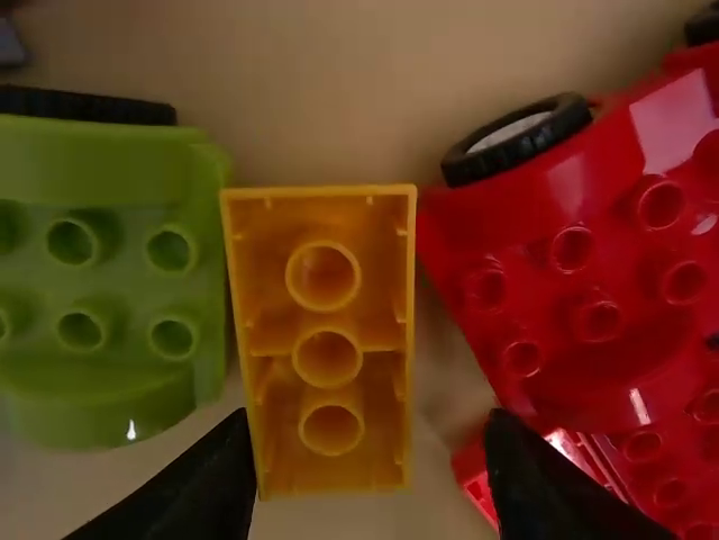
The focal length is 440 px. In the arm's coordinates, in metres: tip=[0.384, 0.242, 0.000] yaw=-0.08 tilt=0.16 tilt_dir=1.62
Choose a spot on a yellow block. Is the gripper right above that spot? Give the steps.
Yellow block: pixel (328, 394)
Where the gripper would land: (371, 433)
Offset right in the image ≈ -0.008 m
Offset up in the image ≈ 0.011 m
Image right, in the arm's axes = (cos(yaw), sin(yaw)) = (cos(-0.08), sin(-0.08)) = (0.997, -0.080)
Image up, in the arm's axes = (-sin(yaw), cos(yaw)) = (0.080, 0.997)
Move = offset right · image right + offset up · image up = -0.008 · (0.997, -0.080) + 0.011 · (0.080, 0.997) = (-0.007, 0.012) m
Target = tip + move = (0.384, 0.242) + (-0.007, 0.012) = (0.377, 0.254) m
Distance to move = √((-0.007)² + 0.012²) = 0.014 m
Lined up (within 0.02 m)? 0.014 < 0.02, so yes
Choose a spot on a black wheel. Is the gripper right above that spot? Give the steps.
Black wheel: pixel (517, 141)
Where the gripper would land: (371, 433)
Offset right in the image ≈ 0.025 m
Offset up in the image ≈ 0.060 m
Image right, in the arm's axes = (cos(yaw), sin(yaw)) = (cos(-0.08), sin(-0.08)) = (0.997, -0.080)
Image up, in the arm's axes = (-sin(yaw), cos(yaw)) = (0.080, 0.997)
Move = offset right · image right + offset up · image up = 0.025 · (0.997, -0.080) + 0.060 · (0.080, 0.997) = (0.030, 0.058) m
Target = tip + move = (0.384, 0.242) + (0.030, 0.058) = (0.414, 0.300) m
Distance to move = √(0.030² + 0.058²) = 0.065 m
Lined up (within 0.02 m)? 0.065 ≥ 0.02, so no
